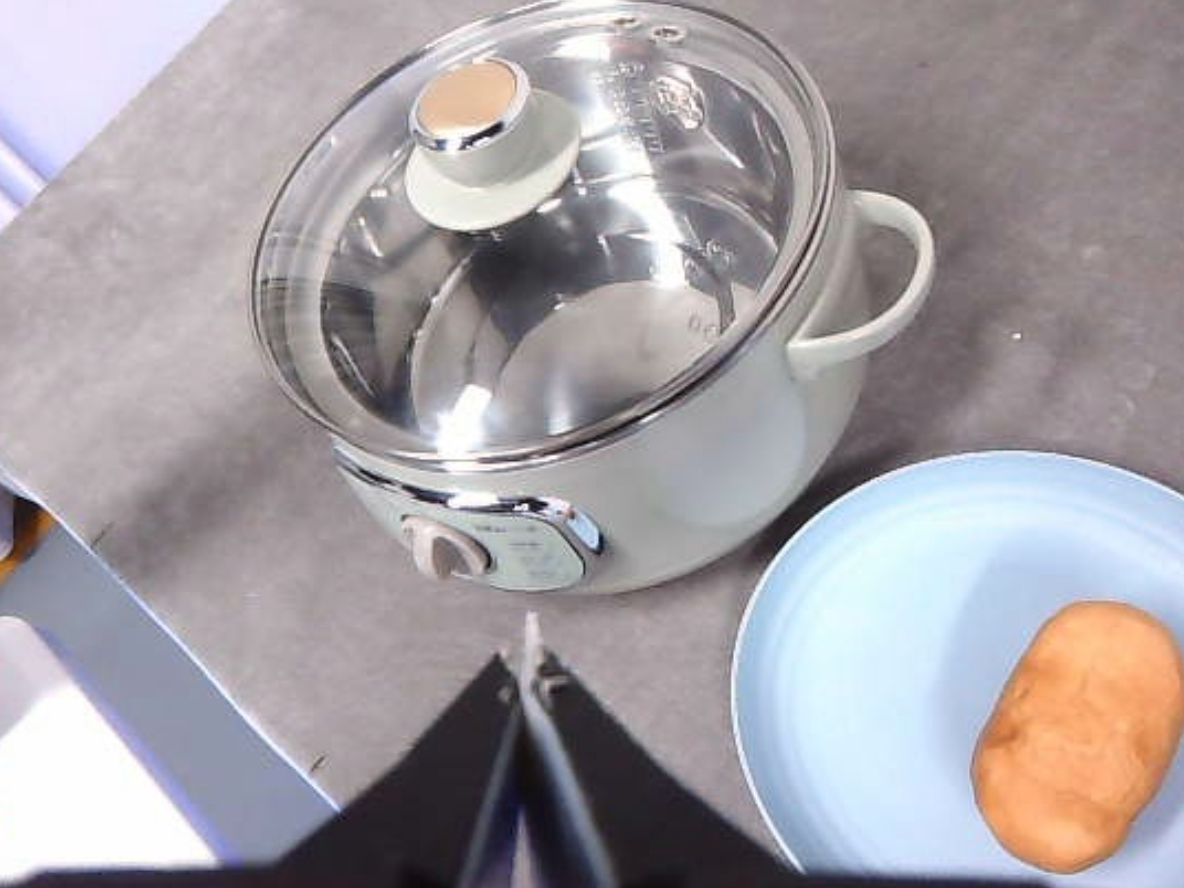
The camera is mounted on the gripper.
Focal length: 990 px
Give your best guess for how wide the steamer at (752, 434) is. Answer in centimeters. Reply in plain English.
In reality, the steamer at (752, 434) is 23.3 cm wide.
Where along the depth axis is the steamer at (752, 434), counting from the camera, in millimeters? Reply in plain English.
Relative to the camera, the steamer at (752, 434) sits at a depth of 366 mm.
